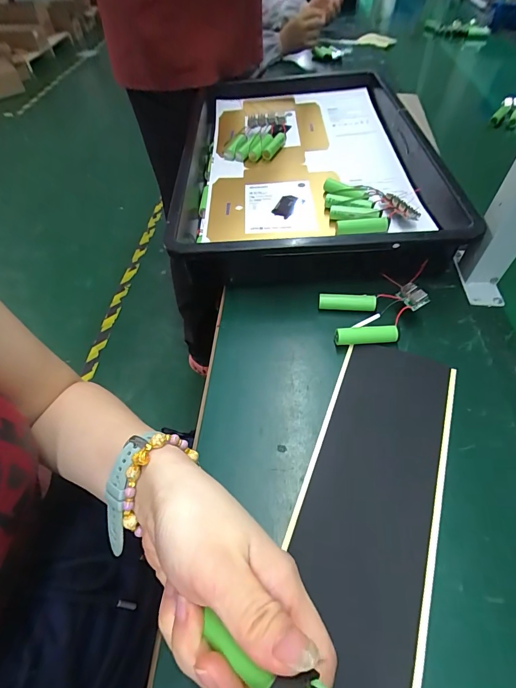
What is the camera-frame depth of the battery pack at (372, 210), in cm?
47.5
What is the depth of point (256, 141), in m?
0.61
